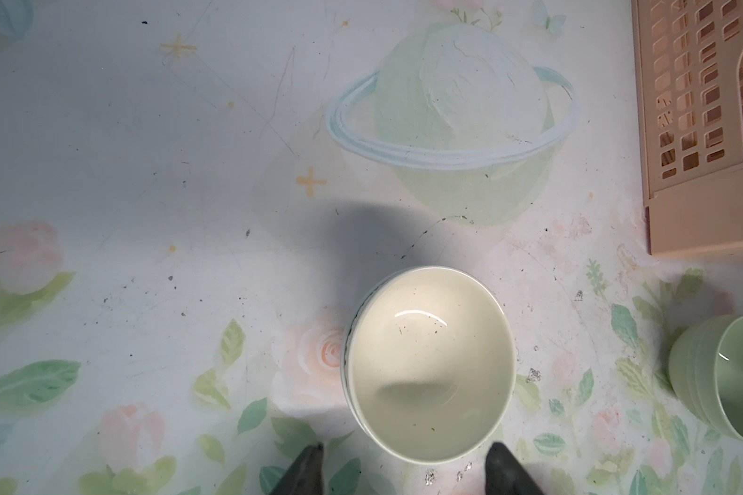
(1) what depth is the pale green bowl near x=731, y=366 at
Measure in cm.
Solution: roughly 34.4 centimetres
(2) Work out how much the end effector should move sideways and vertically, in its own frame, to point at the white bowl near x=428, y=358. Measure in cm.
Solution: right: 2.0 centimetres; down: 9.6 centimetres
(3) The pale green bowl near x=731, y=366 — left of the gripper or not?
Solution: no
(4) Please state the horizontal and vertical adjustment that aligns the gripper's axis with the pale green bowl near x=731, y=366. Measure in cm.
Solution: right: 35.8 centimetres; down: 15.5 centimetres
